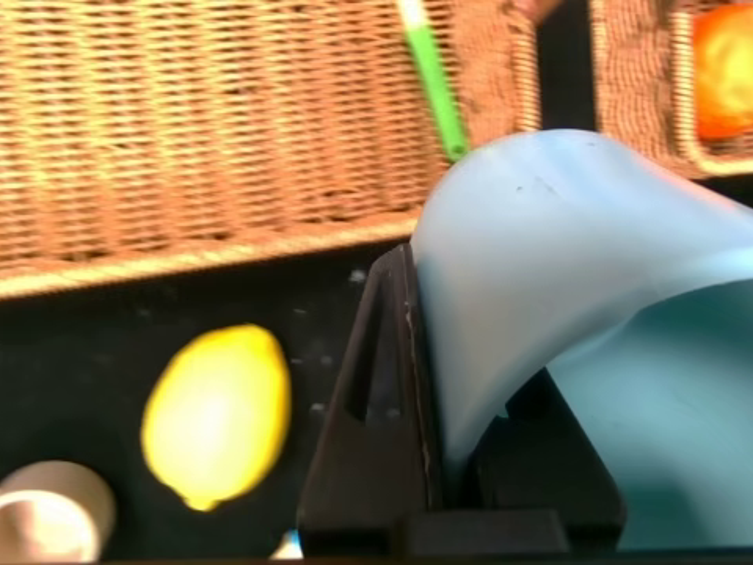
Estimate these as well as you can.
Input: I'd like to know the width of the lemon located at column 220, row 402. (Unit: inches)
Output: 3.1 in.
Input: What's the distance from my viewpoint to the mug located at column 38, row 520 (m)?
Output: 0.248 m.
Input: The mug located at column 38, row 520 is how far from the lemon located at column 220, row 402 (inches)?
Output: 4.6 in.
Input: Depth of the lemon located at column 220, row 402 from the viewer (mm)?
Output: 232 mm.
